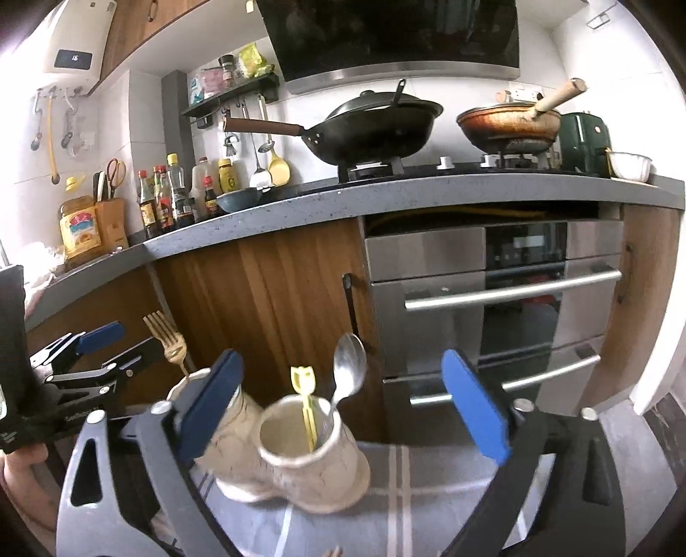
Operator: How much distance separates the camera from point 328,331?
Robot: 19.1 in.
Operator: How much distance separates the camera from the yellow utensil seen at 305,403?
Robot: 8.8 in.
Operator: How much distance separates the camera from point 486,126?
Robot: 19.3 in.
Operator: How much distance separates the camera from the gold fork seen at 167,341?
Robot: 8.7 in.
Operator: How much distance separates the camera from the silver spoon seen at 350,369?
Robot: 7.9 in.
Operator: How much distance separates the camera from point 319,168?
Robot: 35.5 in.
